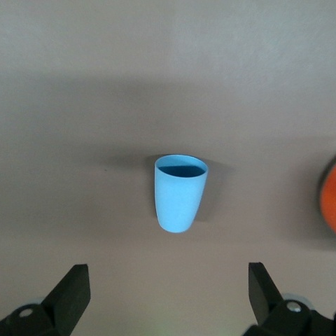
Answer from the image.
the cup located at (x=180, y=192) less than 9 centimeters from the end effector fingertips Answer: no
